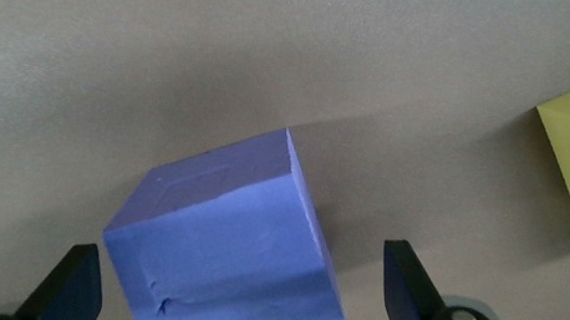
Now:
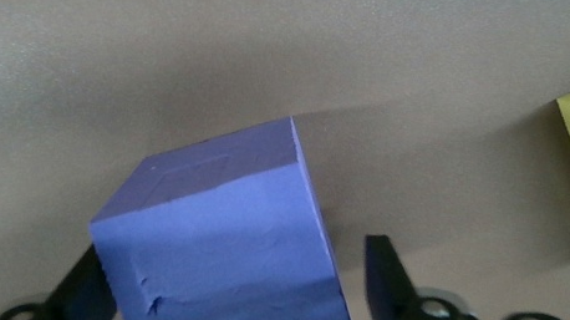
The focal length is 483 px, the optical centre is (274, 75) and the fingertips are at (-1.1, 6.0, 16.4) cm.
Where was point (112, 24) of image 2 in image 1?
[118, 45]
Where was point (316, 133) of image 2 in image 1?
[311, 143]
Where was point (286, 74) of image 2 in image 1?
[282, 88]
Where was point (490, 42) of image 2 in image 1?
[473, 54]
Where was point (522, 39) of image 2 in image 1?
[502, 50]
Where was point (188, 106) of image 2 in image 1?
[190, 120]
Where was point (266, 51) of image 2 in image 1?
[263, 67]
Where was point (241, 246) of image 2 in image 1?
[241, 251]
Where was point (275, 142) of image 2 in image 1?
[272, 153]
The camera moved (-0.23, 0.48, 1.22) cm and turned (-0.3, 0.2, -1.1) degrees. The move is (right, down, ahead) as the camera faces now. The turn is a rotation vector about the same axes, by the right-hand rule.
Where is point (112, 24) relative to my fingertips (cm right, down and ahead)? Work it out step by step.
In image 1: (118, 45)
Lens distortion: small, but the shift is too small to rely on once the turn is undone
Estimated depth ≈ 18.0 cm
Right of the camera = (x − centre x) × depth / focal length = (112 − 274) × 18.0 / 483 = -6.0 cm
Down from the camera = (y − centre y) × depth / focal length = (24 − 75) × 18.0 / 483 = -1.9 cm
From the fingertips = (right, down, depth) − fingertips = (-6.0, -1.9, 18.0) − (-1.1, 6.0, 16.4) = (-4.9, -7.9, 1.6) cm
Is that point where the fingertips would close? no
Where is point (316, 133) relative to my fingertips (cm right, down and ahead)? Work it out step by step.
In image 1: (311, 143)
Lens distortion: small
Corrected for the turn = (311, 143) rotated by (0.3, -0.2, 1.1) degrees = (308, 141)
Parallax in x = 308 − 316 = -8 px, too small to triangulate
Estimated depth ≈ 18.5 cm
Right of the camera = (x − centre x) × depth / focal length = (316 − 274) × 18.5 / 483 = 1.6 cm
Down from the camera = (y − centre y) × depth / focal length = (133 − 75) × 18.5 / 483 = 2.2 cm
From the fingertips = (right, down, depth) − fingertips = (1.6, 2.2, 18.5) − (-1.1, 6.0, 16.4) = (2.7, -3.8, 2.1) cm
Is that point where the fingertips would close? no
